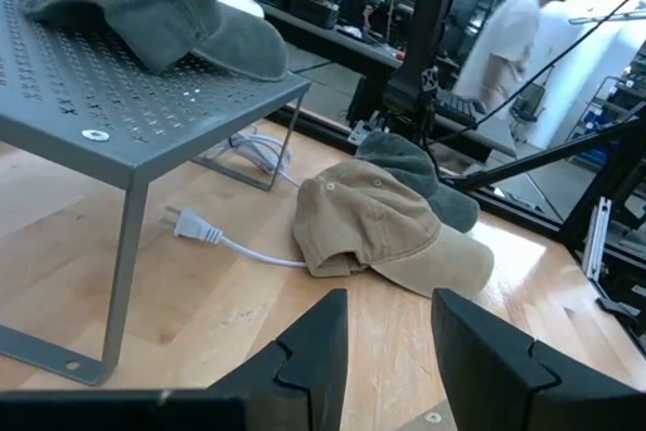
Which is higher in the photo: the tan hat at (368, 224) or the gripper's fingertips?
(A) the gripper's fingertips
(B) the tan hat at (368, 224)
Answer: (B) the tan hat at (368, 224)
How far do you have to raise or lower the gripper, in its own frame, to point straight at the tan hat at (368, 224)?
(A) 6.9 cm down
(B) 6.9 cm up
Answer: (A) 6.9 cm down
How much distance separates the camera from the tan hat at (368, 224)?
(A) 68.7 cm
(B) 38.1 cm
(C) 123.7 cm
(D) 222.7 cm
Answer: (B) 38.1 cm
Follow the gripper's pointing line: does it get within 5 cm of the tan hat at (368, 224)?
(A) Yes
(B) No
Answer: (B) No
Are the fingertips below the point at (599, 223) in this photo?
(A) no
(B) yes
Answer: (B) yes
